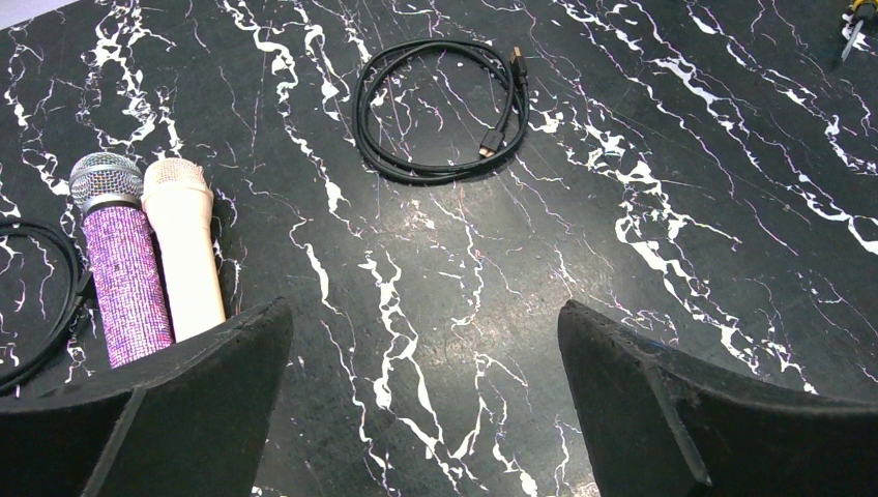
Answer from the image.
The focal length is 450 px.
Along the tool axis, the cream microphone at (178, 196) sits beyond the tool tip by 0.162 metres.
Along the tool axis, the purple microphone at (105, 176) sits beyond the tool tip by 0.175 metres.
Measured left/right from the fingertips, the cream microphone at (178, 196) sits 0.186 metres to the left.
